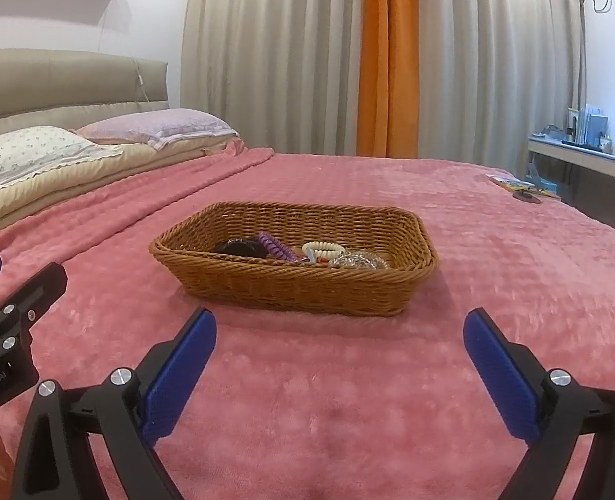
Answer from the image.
How far from the camera would you say the surface at (179, 205) is?
0.65 meters
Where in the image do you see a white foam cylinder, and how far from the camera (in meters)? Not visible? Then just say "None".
None
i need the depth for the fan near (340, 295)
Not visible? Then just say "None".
None
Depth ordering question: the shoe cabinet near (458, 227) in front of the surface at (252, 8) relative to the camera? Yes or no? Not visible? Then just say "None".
None
Estimate depth: the surface at (593, 107).
1.24 meters
